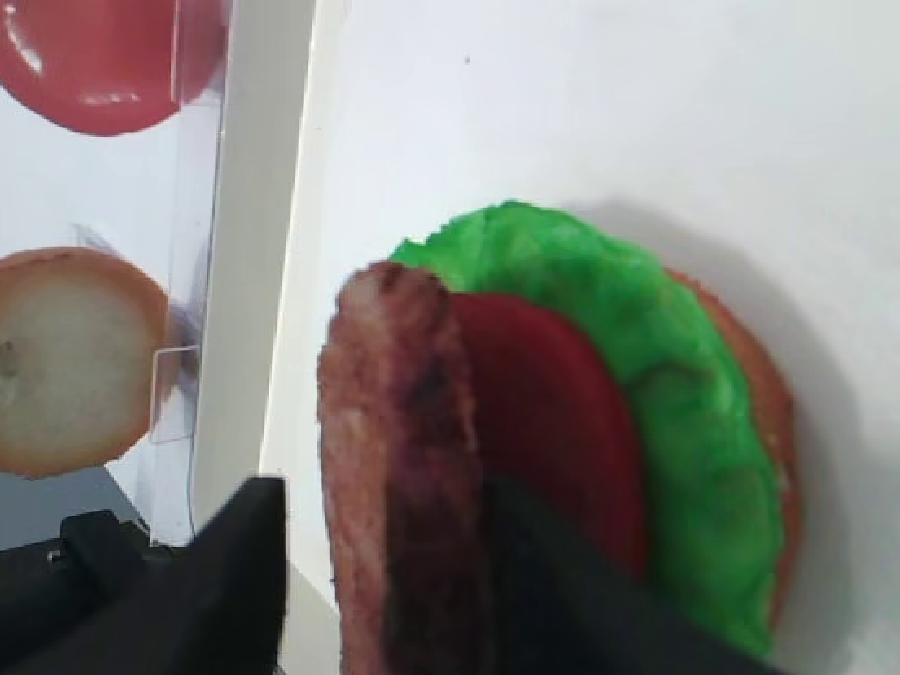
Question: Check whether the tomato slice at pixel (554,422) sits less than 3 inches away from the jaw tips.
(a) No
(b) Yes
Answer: b

